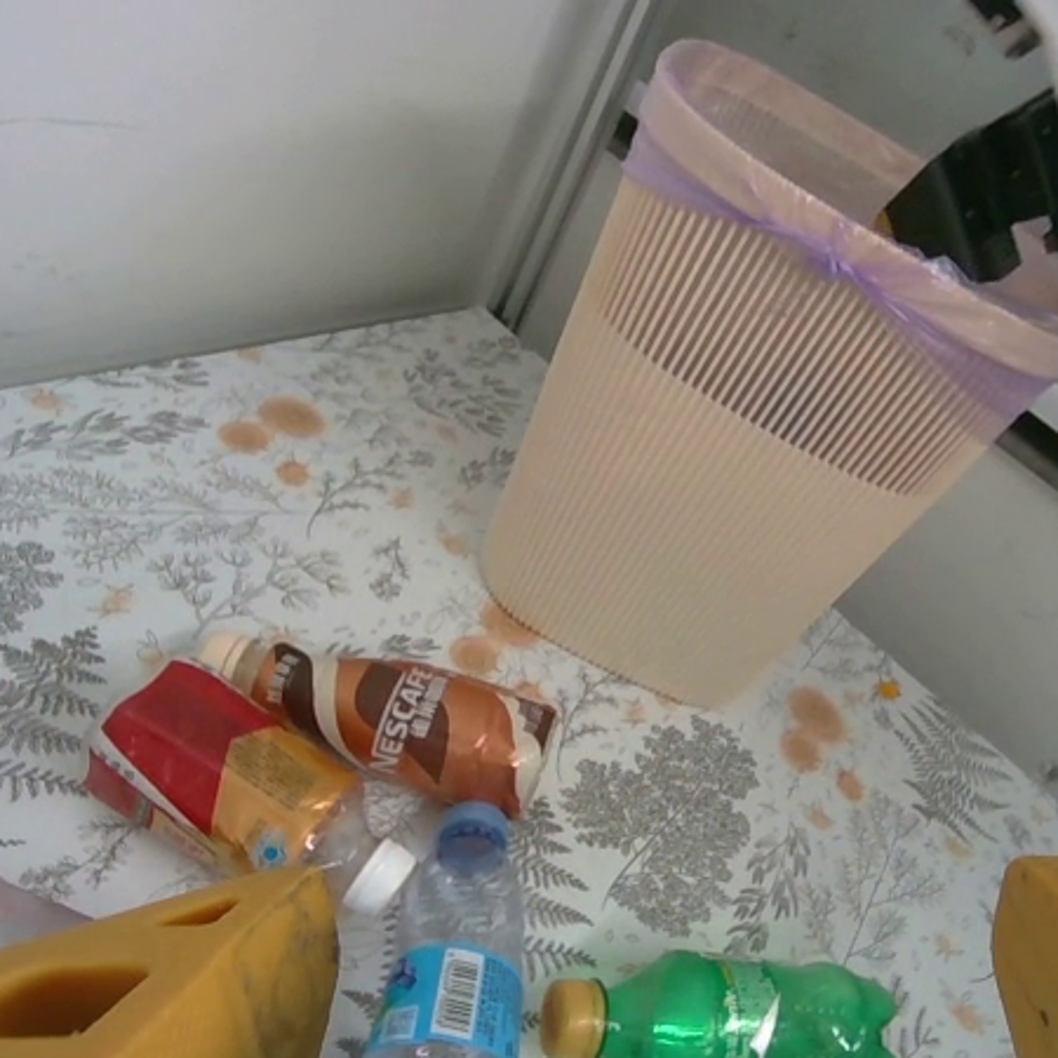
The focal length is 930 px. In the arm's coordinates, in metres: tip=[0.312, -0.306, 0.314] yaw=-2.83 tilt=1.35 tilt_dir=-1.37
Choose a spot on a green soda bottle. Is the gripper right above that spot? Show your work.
Green soda bottle: at (751, 1026)
Spot straight below the gripper: below the image
Error right in the image ≈ 0.161 m
Error up in the image ≈ 0.118 m
Image right, in the arm's axes = (cos(yaw), sin(yaw)) = (cos(-2.83), sin(-2.83)) = (-0.952, -0.307)
Image up, in the arm's axes = (-sin(yaw), cos(yaw)) = (0.307, -0.952)
Move = error right × image right + error up × image up = 0.161 × (-0.952, -0.307) + 0.118 × (0.307, -0.952) = (-0.117, -0.162) m
Target = tip + move = (0.312, -0.306) + (-0.117, -0.162) = (0.195, -0.468) m
Distance to move = √((-0.117)² + (-0.162)²) = 0.200 m
Lined up (within 0.02 m)? 0.200 ≥ 0.02, so no
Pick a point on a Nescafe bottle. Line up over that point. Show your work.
Nescafe bottle: at (410, 718)
Spot straight below the gripper: below the image
Error right in the image ≈ -0.001 m
Error up in the image ≈ 0.223 m
Image right, in the arm's axes = (cos(yaw), sin(yaw)) = (cos(-2.83), sin(-2.83)) = (-0.952, -0.307)
Image up, in the arm's axes = (-sin(yaw), cos(yaw)) = (0.307, -0.952)
Move = error right × image right + error up × image up = -0.001 × (-0.952, -0.307) + 0.223 × (0.307, -0.952) = (0.069, -0.212) m
Target = tip + move = (0.312, -0.306) + (0.069, -0.212) = (0.381, -0.518) m
Distance to move = √(0.069² + (-0.212)²) = 0.223 m
Already lined up (within 0.02 m)? 0.223 ≥ 0.02, so no
